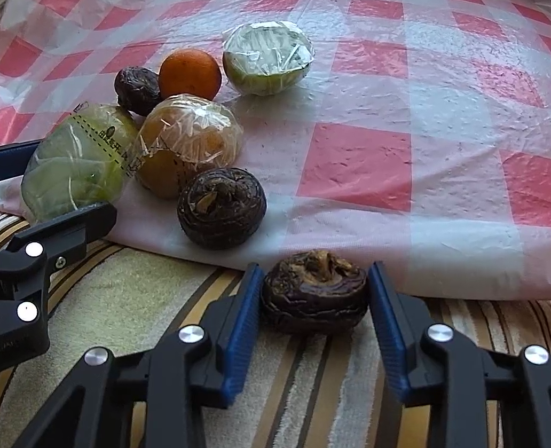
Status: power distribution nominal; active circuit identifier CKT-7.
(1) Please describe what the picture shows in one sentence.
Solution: A robotic gripper holds a dark, wrinkled, round object near several other round items, some of them in clear wrapping, which rest on a checked covering beside a striped fabric.
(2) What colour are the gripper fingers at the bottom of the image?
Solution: Dark blue.
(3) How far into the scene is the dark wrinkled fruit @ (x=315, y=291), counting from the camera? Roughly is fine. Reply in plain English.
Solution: It's 11 cm away.
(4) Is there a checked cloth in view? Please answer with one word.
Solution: Yes
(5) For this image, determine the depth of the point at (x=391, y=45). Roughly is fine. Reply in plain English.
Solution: 23 cm or so.
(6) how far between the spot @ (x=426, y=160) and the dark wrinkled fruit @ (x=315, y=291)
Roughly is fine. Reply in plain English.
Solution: I get 10 cm.
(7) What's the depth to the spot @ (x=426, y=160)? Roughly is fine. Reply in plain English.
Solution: It's roughly 16 cm from the lens.
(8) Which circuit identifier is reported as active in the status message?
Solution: CKT-7
